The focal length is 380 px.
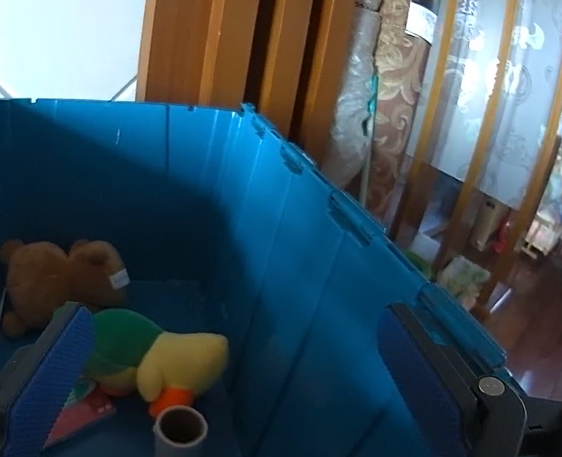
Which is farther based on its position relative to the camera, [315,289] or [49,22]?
[49,22]

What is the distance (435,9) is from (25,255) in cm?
121.5

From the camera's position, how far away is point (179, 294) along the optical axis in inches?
23.33

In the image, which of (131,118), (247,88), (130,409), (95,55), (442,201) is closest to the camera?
(130,409)

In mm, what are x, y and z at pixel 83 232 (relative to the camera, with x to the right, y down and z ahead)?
(-304, 10, 533)

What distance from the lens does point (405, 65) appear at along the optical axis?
3.309ft

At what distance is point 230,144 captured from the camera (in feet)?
1.751

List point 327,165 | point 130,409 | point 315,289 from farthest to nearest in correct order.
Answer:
point 327,165 > point 130,409 > point 315,289

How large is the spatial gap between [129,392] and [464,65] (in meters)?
1.347

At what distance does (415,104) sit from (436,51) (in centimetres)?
22.6

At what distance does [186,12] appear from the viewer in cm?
62.3

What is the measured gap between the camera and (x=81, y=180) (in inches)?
19.65

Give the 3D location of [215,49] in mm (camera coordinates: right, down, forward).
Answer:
(-120, -345, 673)

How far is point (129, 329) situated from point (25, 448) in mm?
352

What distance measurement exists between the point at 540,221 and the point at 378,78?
3140 mm

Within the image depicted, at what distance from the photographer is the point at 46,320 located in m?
0.430

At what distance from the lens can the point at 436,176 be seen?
4.472 ft

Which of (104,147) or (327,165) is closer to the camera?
(104,147)

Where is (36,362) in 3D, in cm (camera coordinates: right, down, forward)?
(-5.5, 3.3, 7.2)

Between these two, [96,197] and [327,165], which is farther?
[327,165]

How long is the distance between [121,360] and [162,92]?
0.518 meters

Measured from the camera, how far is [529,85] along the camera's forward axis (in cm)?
99.3

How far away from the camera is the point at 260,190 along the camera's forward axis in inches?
16.79
